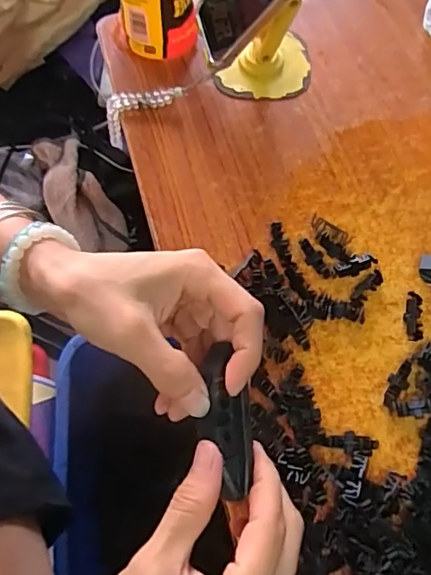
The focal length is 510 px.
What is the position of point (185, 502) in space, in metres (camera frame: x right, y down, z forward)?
(-0.011, 0.091, 0.240)

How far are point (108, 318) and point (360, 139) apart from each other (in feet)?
0.925

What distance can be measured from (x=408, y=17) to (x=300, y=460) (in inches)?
17.15

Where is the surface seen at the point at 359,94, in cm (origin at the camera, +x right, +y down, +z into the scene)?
(13.4, -18.1, 44.4)

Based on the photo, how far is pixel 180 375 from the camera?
24.9 centimetres

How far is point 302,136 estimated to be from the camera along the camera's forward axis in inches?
16.86

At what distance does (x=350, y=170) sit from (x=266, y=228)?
90mm

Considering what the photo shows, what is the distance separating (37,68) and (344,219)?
0.703 m

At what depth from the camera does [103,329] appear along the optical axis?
0.255 m

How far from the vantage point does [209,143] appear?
1.404 feet

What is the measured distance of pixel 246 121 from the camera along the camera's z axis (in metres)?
0.434

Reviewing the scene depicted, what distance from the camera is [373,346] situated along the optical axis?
1.184 feet

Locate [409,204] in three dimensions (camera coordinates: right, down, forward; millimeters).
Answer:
(160, -71, 401)

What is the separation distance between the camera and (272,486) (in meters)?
0.246

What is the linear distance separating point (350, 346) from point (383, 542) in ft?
0.385

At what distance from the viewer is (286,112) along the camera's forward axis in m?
0.439

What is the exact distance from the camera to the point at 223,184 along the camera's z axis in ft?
1.353

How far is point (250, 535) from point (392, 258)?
0.234 meters
